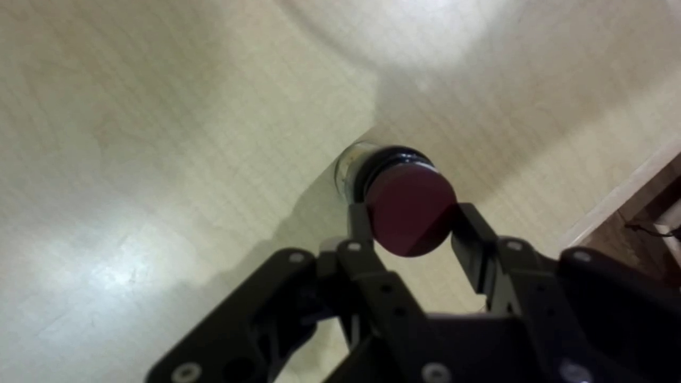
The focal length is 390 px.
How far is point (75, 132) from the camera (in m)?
0.229
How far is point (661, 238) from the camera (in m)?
1.130
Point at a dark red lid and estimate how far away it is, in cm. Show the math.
Pixel: (410, 200)
Endpoints: (402, 164), (423, 254)
Size in the image = √((423 - 402)² + (254 - 164)²) = 92 px
Real size ≈ 4.1 cm
Distance from the camera = focal length · real size / size in the image = 390 · 4.1 / 92 = 17.4 cm
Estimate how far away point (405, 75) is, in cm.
25.5
